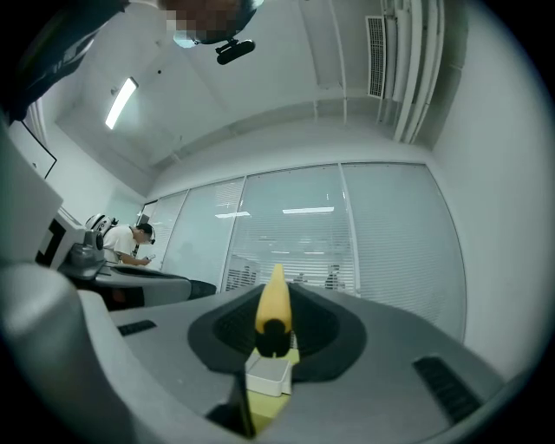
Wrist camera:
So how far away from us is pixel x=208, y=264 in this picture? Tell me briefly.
Approximately 1151 mm.
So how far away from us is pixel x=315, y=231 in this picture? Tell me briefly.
Approximately 1012 mm.
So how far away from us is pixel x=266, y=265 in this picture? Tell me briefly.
Approximately 1007 mm.
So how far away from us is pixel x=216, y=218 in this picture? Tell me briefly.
Approximately 1390 mm.
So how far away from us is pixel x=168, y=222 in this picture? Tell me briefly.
Approximately 1703 mm.
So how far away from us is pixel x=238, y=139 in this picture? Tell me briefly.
Approximately 2117 mm.
